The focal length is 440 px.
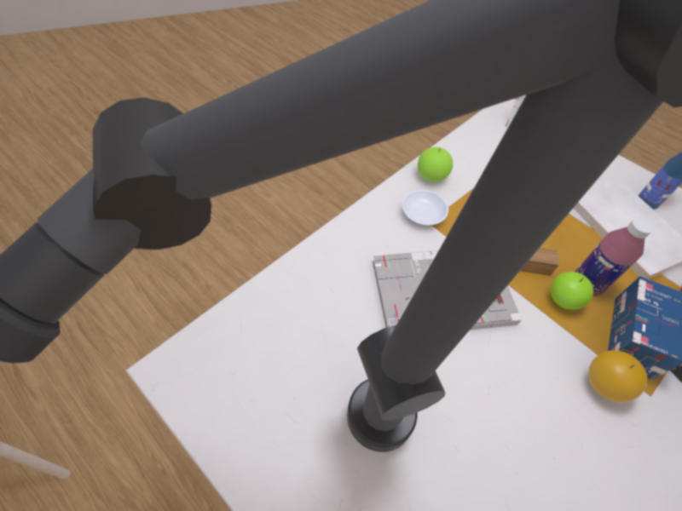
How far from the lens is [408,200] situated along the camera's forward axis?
0.85 meters

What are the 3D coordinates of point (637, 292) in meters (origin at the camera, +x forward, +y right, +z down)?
(0.686, 0.460, 0.058)

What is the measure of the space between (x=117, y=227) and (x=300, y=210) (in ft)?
5.91

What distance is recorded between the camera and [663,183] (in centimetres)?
84.0

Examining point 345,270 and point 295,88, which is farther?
point 345,270

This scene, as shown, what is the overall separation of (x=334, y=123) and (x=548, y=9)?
0.337ft

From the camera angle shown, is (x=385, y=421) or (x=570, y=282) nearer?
(x=385, y=421)

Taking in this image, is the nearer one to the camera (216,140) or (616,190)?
(216,140)

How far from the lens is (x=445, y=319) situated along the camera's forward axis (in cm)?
34.2

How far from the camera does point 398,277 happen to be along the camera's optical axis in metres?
0.74

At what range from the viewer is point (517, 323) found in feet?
2.34

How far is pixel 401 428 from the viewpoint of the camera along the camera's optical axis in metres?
0.58

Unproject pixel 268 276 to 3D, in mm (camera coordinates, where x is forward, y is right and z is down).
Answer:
(752, -122, 36)

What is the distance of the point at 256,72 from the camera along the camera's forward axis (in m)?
2.70

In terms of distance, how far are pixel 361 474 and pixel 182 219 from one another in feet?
1.44

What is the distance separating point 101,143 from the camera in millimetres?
287

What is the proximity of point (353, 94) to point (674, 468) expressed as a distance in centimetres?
70.3
